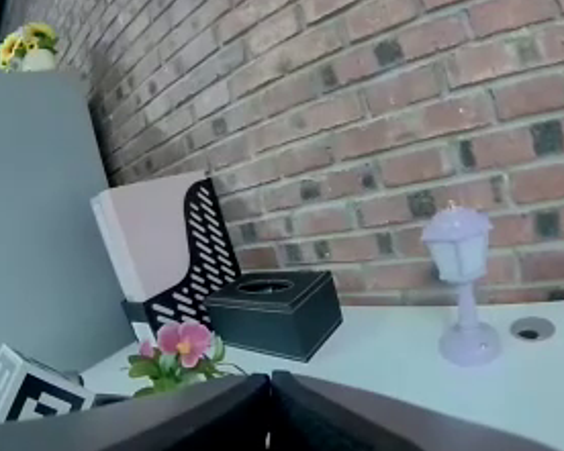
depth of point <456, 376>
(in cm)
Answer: 31.0 centimetres
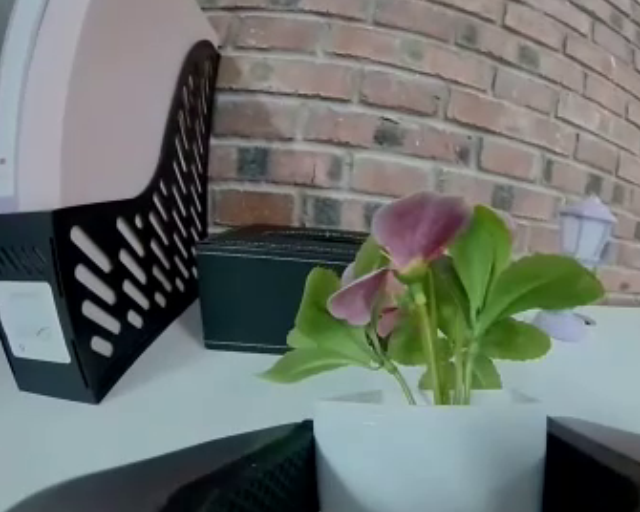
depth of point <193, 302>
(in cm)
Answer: 36.5 centimetres
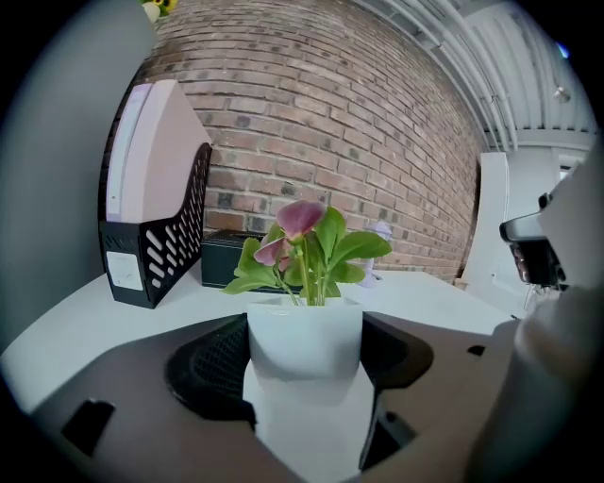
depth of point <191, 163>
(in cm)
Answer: 22.5 centimetres
